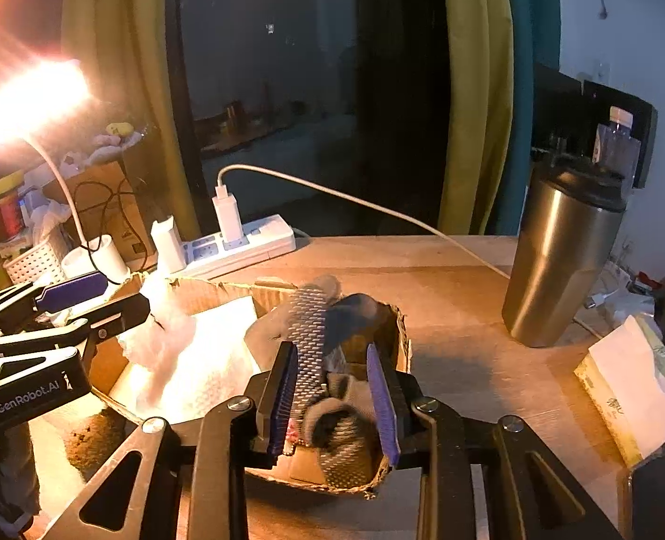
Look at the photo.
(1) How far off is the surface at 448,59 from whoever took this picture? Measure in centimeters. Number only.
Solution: 59.1
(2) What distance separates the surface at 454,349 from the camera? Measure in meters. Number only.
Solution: 0.239
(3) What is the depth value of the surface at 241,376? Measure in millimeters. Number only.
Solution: 198
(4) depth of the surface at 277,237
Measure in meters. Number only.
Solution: 0.370
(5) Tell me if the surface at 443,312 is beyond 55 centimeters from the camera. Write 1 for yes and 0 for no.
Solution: 0
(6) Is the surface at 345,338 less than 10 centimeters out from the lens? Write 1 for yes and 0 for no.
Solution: 0
